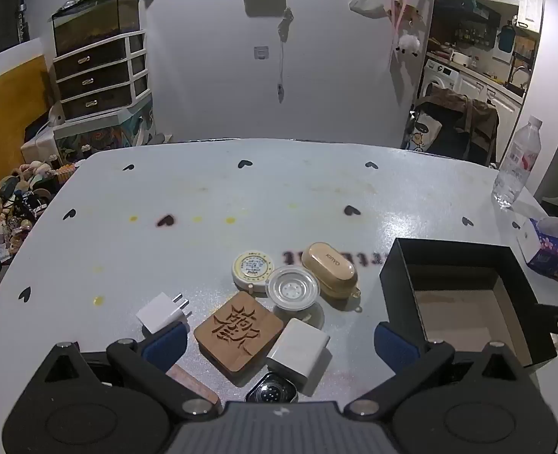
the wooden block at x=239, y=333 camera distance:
27 centimeters
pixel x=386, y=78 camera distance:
103 centimeters
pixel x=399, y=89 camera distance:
106 centimeters
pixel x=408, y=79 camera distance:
102 centimeters
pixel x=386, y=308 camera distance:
31 centimeters
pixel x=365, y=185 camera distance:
50 centimeters
